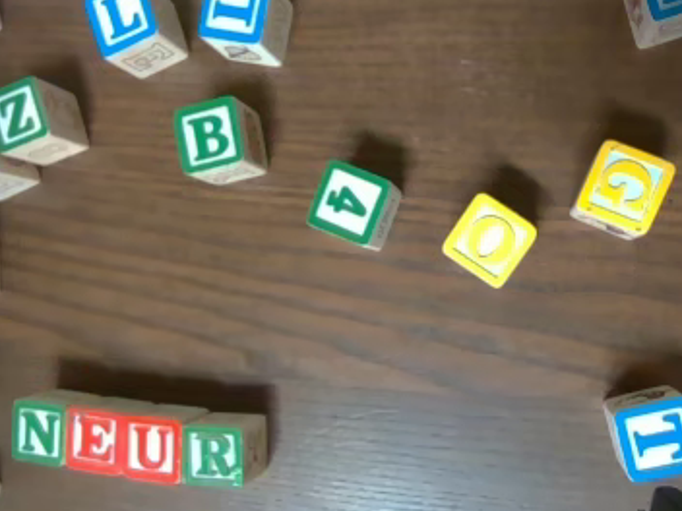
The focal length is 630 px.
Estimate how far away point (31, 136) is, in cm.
29.5
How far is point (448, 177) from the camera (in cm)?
29.0
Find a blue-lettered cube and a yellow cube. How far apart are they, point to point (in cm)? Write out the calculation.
Blue-lettered cube: at (651, 419), depth ≈ 25.1 cm
Yellow cube: at (491, 237), depth ≈ 25.9 cm
Difference in the image plane ≈ 9.7 cm
Depth difference = 25.9 - 25.1 = 0.8 cm
Straight-line distance = √(difference in the image plane² + depth difference²) = √(9.7² + 0.8²) = 9.7 cm
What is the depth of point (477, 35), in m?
0.28
